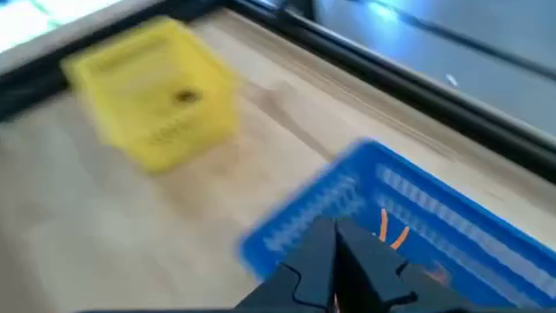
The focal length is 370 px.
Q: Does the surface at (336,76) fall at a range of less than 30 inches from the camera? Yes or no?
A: yes
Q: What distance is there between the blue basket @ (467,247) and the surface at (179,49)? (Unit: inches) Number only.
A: 13.6
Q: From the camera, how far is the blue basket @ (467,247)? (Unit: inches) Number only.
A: 8.4
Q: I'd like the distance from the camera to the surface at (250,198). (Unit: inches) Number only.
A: 11.9
